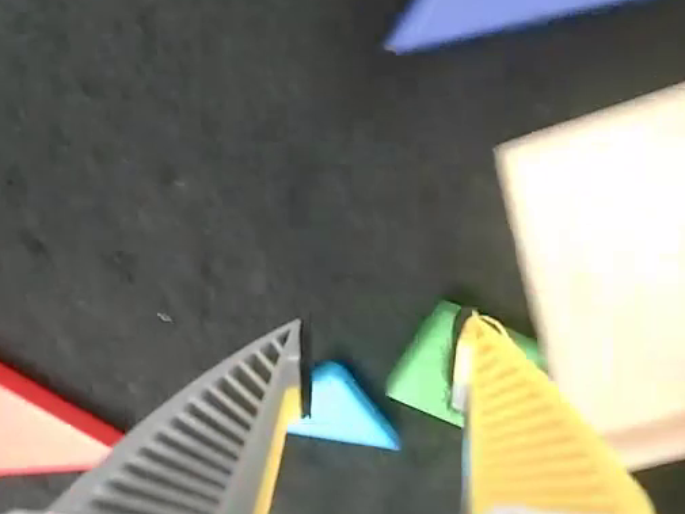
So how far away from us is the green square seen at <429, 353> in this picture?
That's 7.2 in.

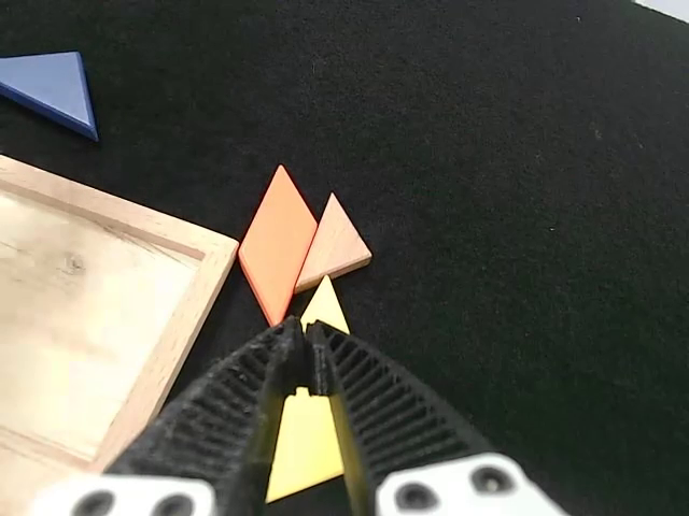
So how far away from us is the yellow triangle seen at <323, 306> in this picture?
That's 7.0 in.

